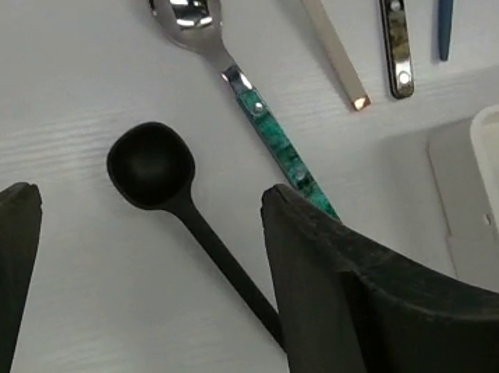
(1) If you flipped this picture across its horizontal axis, on which side of the black spoon at (149, 160) would the marbled teal handle at (271, 132) be: left or right?
Solution: right
(2) If this photo were rotated 180 degrees, which would then sit nearer the top edge, the silver spoon at (184, 0) or the black spoon at (149, 160)?
Solution: the black spoon
(3) Splitting the image down the middle and listing items per half, on which half's list, left or right, does the black spoon at (149, 160) not appear?
Solution: right
(4) To pan the camera from the marbled teal handle at (271, 132) toward the silver spoon at (184, 0), which way should it turn, left or right?
Solution: left
(5) If this photo were turned upside down, which would then appear lower in it: the marbled teal handle at (271, 132) or the silver spoon at (184, 0)?
Solution: the silver spoon
